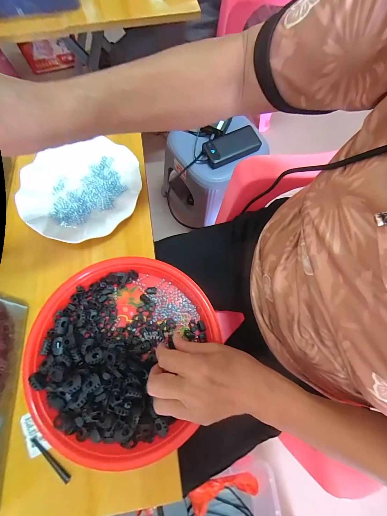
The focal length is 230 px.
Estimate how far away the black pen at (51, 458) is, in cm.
27.1
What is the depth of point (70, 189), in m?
0.352
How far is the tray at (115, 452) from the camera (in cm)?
29.1
